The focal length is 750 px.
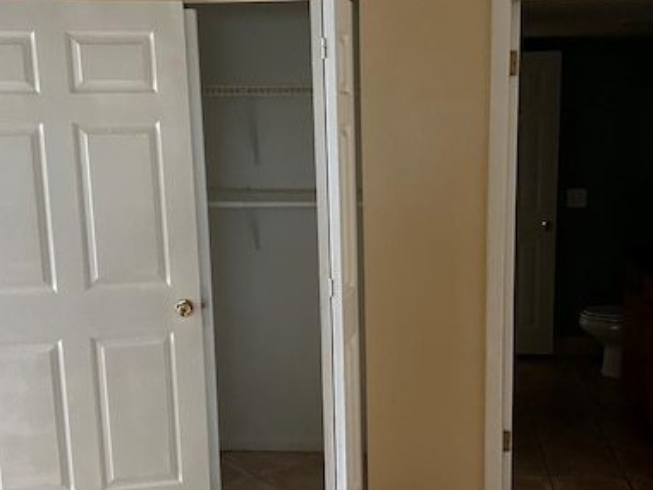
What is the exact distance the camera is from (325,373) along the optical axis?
2.60m

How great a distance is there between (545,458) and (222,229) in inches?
73.5

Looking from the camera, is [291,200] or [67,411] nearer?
[67,411]

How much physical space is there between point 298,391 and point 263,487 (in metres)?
0.51

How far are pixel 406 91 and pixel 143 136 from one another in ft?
3.06

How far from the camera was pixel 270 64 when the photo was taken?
3385 mm

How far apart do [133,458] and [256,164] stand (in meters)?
1.38

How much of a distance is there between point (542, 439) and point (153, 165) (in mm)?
2329

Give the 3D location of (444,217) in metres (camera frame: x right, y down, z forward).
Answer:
(0.43, -0.10, 2.68)

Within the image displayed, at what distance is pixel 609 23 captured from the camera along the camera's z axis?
168 inches

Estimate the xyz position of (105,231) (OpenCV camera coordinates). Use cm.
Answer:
(-77, -5, 272)

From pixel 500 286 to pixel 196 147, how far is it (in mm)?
1219

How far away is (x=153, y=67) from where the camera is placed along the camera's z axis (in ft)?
8.72

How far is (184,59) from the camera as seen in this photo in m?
2.68

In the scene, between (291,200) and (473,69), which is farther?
(291,200)

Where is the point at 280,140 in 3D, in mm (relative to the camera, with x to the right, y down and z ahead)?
(-202, -473, 3442)

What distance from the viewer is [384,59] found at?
104 inches

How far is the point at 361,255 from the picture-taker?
9.15ft

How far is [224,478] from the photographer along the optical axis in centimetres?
341

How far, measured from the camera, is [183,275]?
109 inches
